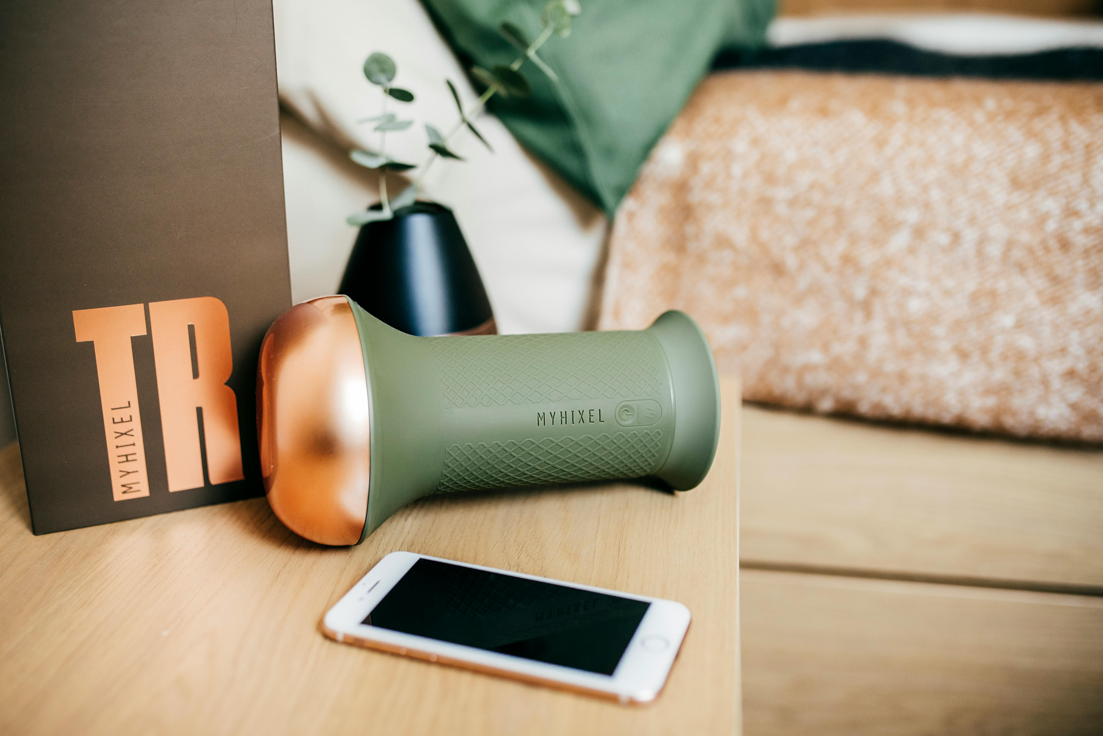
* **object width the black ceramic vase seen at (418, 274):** 90 mm
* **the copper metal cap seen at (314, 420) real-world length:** 98 mm
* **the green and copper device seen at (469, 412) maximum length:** 205 mm
